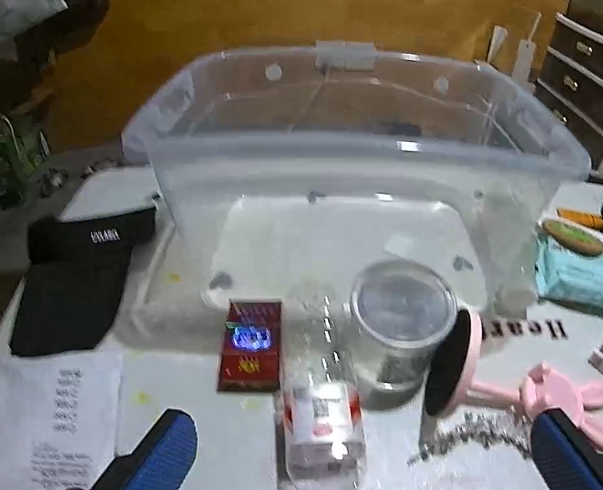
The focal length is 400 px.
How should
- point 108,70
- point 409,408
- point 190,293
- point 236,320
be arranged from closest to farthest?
1. point 409,408
2. point 236,320
3. point 190,293
4. point 108,70

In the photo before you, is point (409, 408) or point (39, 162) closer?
point (409, 408)

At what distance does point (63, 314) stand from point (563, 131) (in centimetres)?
53.7

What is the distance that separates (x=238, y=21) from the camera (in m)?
1.01

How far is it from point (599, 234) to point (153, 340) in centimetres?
62.7

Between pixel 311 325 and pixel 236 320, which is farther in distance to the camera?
pixel 236 320

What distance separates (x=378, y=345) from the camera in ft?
0.96

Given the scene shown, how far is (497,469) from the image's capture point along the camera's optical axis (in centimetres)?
27.2

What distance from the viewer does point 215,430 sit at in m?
0.32

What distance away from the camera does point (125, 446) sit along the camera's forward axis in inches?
11.94

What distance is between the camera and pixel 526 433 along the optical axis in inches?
11.51

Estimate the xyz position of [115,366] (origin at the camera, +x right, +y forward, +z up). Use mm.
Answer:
(-190, 357, -114)

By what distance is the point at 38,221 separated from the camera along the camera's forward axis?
40.9 centimetres

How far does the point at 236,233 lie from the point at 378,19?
0.83 metres

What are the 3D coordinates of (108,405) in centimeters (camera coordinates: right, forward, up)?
(-18.8, 32.5, -14.2)

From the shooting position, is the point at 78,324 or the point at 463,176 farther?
the point at 78,324

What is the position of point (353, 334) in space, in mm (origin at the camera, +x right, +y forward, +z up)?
(42, 322, -74)

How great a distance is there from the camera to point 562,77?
0.71 m

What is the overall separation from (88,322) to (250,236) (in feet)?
0.74

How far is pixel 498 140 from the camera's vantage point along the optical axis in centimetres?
42.9

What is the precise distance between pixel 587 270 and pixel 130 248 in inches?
21.89

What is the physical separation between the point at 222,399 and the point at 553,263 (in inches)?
15.77

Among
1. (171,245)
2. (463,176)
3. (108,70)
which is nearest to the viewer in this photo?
(463,176)
